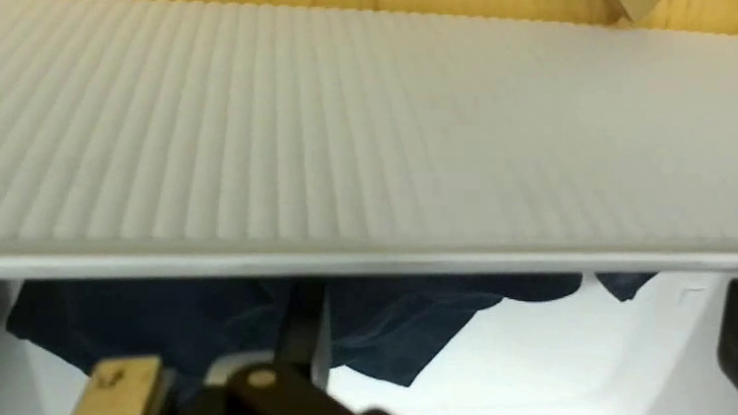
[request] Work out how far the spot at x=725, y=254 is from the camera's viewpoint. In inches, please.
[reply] It's roughly 6.0 in from the lens.
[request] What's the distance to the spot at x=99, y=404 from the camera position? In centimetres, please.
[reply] 10.6 cm, roughly.
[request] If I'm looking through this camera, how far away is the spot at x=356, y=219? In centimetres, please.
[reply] It's roughly 15.5 cm from the lens.
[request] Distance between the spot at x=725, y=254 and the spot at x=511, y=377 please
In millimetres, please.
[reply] They're about 280 mm apart.
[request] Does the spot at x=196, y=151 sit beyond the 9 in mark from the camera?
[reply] No
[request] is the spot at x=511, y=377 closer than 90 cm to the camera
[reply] Yes
